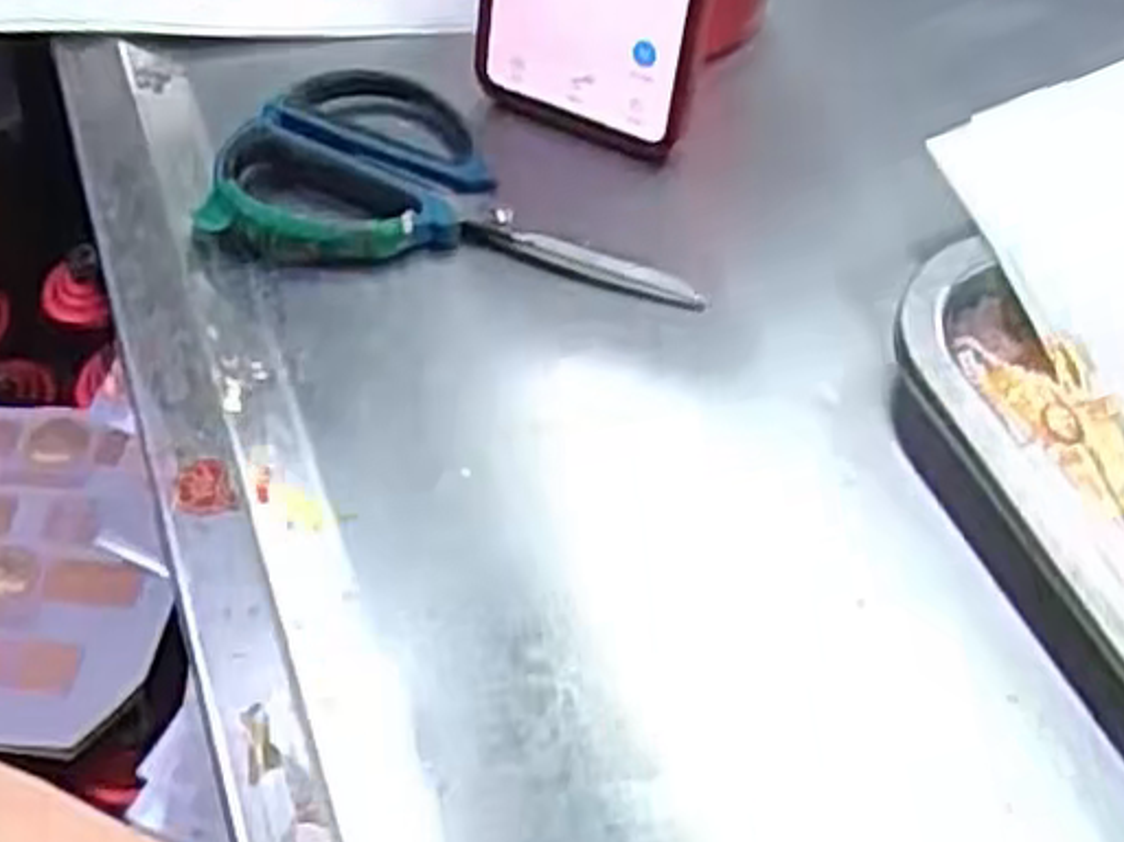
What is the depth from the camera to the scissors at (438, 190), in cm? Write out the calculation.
Opposite edges: (193, 232), (695, 290)
Actual span across the line of sight ≈ 16.7 cm
Apparent span = √((695 - 193)² + (290 - 232)²) = 505 px
Focal length ≈ 1430 px
Distance from the camera = focal length · actual span / apparent span = 1430 · 16.7 / 505 = 47.3 cm
